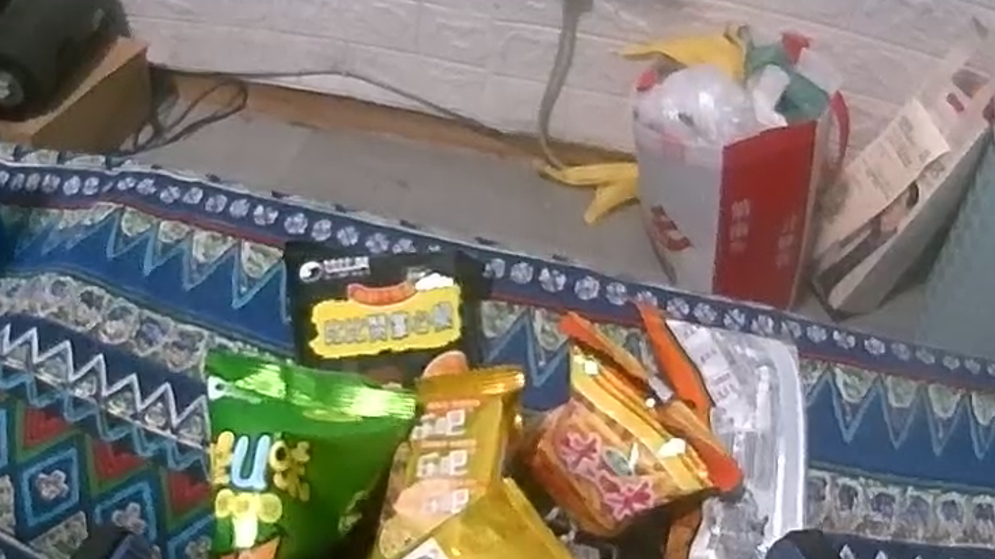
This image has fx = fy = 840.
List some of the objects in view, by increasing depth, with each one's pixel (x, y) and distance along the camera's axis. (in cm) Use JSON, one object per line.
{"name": "black snack bag", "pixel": [383, 318], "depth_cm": 35.1}
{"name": "yellow rubber glove", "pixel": [726, 49], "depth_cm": 76.0}
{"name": "yellow rubber glove", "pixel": [614, 185], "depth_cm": 98.4}

